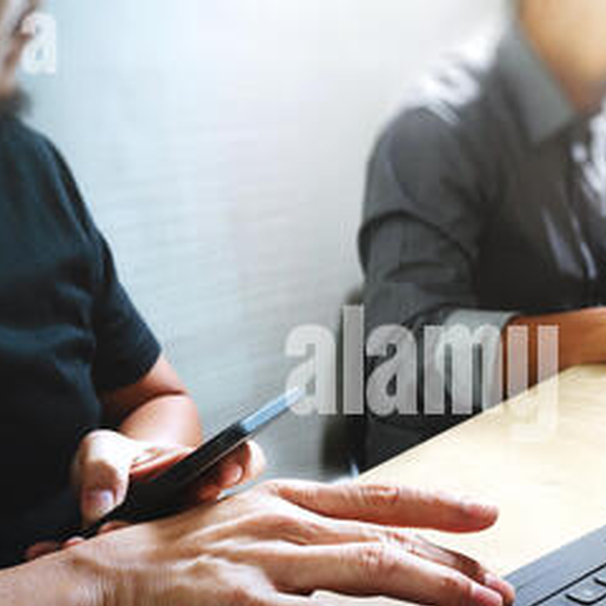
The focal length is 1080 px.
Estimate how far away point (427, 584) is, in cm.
43.4
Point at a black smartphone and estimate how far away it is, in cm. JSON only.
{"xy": [193, 468], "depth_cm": 48.1}
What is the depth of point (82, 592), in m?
0.44
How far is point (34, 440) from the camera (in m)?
0.71
